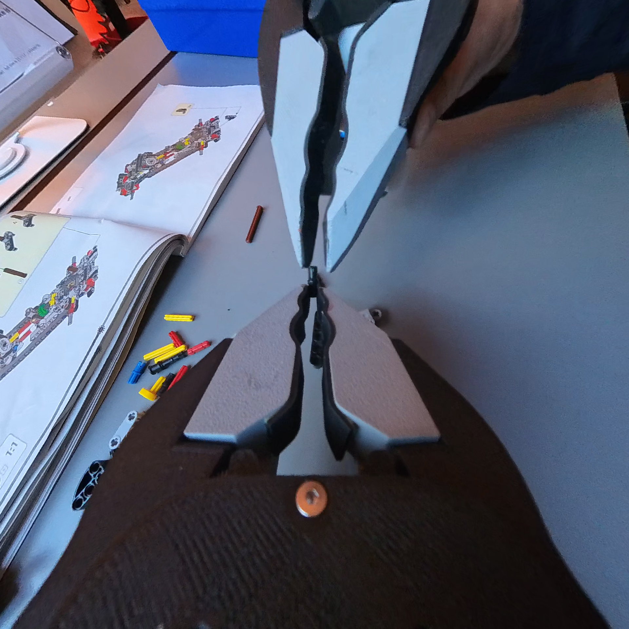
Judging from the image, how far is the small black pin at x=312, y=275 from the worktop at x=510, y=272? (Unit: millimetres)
137 mm
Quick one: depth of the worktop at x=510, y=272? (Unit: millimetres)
177 mm
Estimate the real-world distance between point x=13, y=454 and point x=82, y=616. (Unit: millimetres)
204 mm
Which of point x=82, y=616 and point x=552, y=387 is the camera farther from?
Point x=552, y=387
